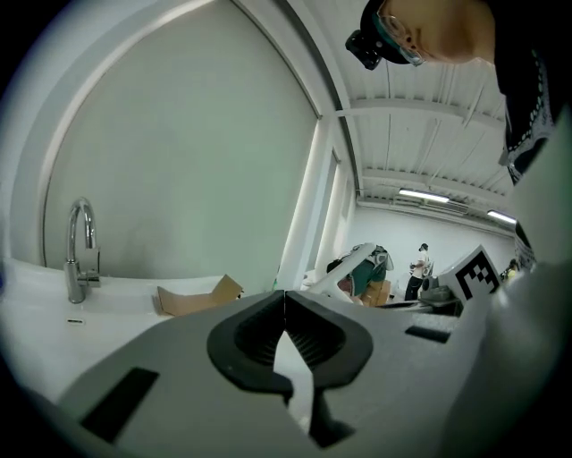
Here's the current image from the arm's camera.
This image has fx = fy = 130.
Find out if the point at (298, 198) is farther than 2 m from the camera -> No
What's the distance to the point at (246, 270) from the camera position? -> Roughly 0.95 m
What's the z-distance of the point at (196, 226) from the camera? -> Roughly 0.60 m
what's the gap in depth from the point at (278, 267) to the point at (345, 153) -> Roughly 0.59 m
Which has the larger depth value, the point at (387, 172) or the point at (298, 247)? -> The point at (387, 172)
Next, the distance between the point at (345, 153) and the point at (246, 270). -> Roughly 2.14 m
